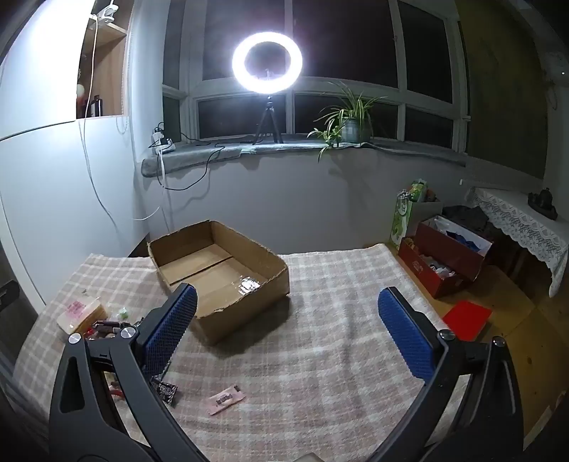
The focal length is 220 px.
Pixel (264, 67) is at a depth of 69 cm.
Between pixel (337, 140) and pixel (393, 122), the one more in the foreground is pixel (337, 140).
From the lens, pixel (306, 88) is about 131 cm away.
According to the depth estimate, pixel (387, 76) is 130 cm from the camera.
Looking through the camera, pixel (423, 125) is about 147 cm away.
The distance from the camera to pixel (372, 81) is 132 cm.
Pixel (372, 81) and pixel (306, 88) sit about 54 cm from each other.
